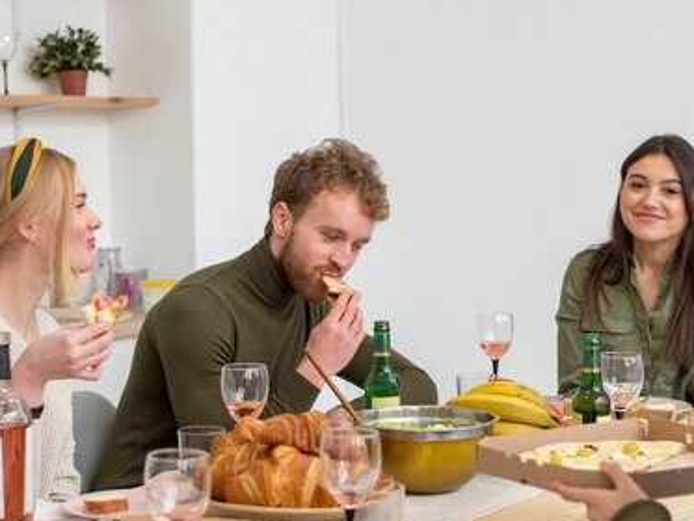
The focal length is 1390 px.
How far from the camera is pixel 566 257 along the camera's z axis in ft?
16.4

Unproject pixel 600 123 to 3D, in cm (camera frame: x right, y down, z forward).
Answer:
(89, -48, 491)

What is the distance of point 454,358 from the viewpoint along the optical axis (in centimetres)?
541

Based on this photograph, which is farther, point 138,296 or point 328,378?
point 138,296

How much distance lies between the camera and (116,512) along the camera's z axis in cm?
209

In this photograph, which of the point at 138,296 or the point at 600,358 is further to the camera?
the point at 138,296

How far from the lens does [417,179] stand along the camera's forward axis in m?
5.43

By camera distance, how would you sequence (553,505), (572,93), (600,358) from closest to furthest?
(553,505)
(600,358)
(572,93)

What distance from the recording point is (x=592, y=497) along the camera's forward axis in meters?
1.87

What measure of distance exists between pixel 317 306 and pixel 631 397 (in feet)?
2.51

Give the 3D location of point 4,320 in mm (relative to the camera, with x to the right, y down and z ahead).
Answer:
(-628, 111, 2528)

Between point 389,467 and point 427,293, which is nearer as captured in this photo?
point 389,467

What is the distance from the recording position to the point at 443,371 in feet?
17.9

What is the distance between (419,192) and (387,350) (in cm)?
294

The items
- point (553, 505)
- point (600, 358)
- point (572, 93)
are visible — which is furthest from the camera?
point (572, 93)

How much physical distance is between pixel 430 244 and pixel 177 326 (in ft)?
9.25

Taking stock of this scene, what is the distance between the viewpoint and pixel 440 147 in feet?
17.6

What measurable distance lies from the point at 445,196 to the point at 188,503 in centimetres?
384

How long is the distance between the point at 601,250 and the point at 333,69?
2.12m

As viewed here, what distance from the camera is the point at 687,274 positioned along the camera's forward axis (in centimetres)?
358

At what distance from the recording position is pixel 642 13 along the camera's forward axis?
4.80 meters

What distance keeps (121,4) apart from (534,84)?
159cm

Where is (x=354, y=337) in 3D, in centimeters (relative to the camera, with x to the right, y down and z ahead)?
(1, 15, 272)
